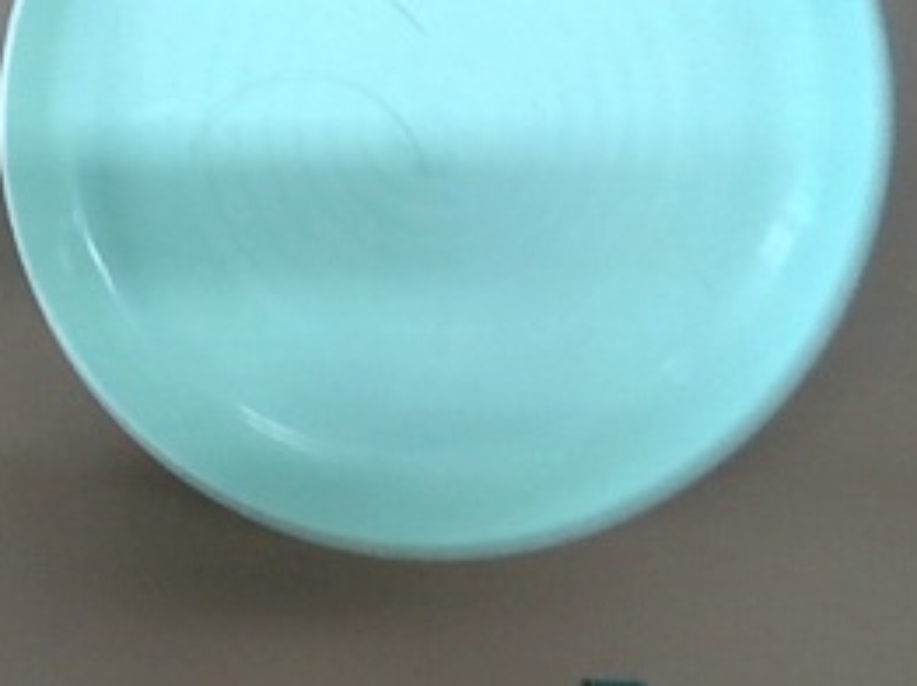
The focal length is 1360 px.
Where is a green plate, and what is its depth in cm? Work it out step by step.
Position in the image: (446, 110)
Endpoints: (1, 117), (887, 117)
Span in the image = 887 - 1 = 886 px
True span ~ 18.7 cm
Depth = focal length * true span / span in the image = 1360 * 18.7 / 886 = 28.7 cm
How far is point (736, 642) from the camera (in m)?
0.320
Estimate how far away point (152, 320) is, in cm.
30.6
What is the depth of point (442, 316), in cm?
30.5
